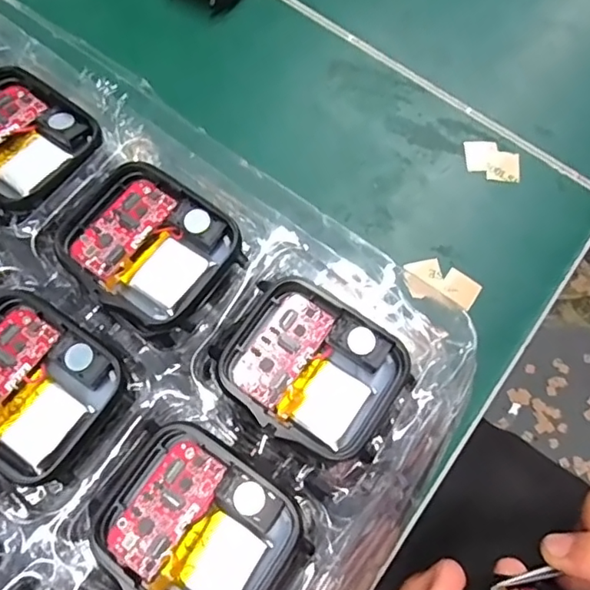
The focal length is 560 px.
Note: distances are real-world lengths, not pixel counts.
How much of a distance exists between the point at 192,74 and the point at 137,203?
129 millimetres

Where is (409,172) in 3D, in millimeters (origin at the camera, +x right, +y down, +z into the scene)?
(51, -55, 249)

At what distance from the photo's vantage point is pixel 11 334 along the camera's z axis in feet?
0.475

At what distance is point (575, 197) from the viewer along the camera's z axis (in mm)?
249

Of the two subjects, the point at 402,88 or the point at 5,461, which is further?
the point at 402,88

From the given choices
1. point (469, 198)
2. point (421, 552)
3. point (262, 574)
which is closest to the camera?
point (262, 574)

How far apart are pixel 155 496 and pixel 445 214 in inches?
6.71

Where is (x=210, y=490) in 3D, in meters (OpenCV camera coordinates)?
(-0.021, 0.047, 0.135)

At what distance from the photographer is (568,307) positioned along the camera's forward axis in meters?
1.028

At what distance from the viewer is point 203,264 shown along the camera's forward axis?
15.1 centimetres

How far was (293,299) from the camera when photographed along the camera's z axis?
0.495 ft

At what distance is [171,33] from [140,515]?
0.741ft

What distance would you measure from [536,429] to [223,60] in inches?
34.39

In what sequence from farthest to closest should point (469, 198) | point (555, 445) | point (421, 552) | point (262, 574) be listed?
point (555, 445), point (421, 552), point (469, 198), point (262, 574)

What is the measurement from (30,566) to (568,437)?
986 mm

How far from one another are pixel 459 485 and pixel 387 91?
0.200 metres

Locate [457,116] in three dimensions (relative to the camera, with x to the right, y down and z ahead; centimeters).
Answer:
(7.6, -8.4, 26.1)

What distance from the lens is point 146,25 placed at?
269 mm

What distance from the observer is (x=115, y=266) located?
0.487ft

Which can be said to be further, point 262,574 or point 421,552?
point 421,552

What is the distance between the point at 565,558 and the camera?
20.4cm

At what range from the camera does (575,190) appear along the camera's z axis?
0.250 metres

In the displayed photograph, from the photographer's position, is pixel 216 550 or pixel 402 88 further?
pixel 402 88
